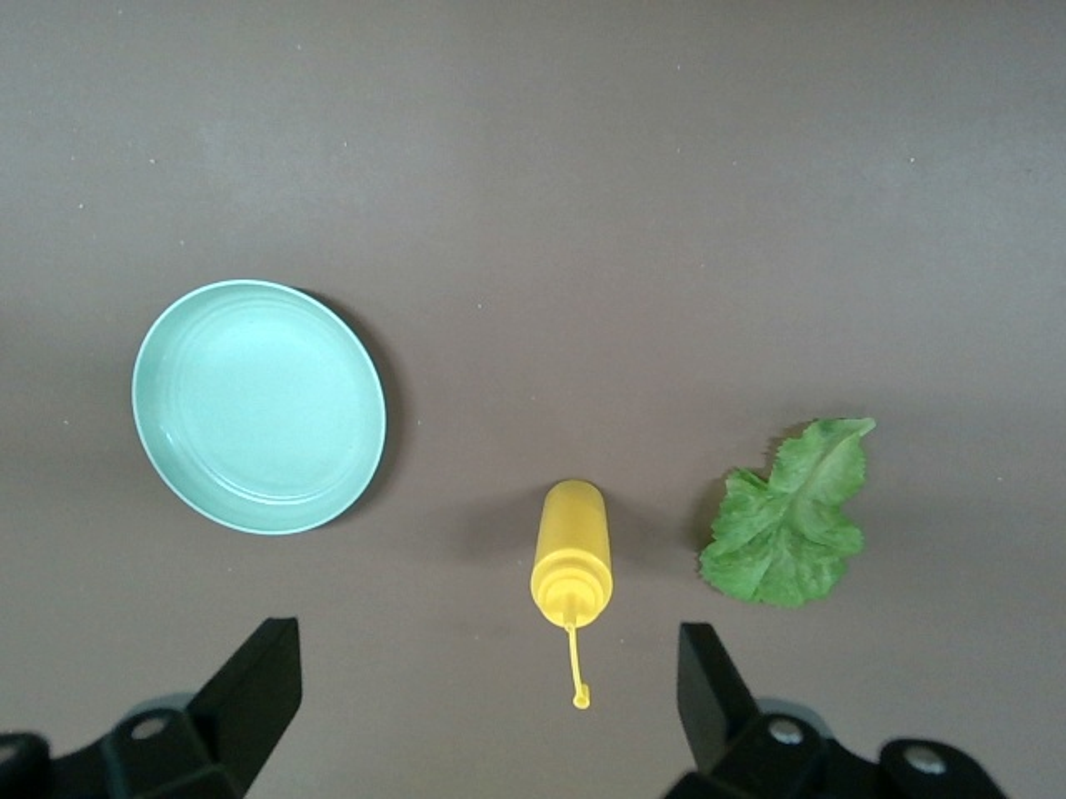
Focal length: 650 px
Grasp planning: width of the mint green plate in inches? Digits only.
7.8

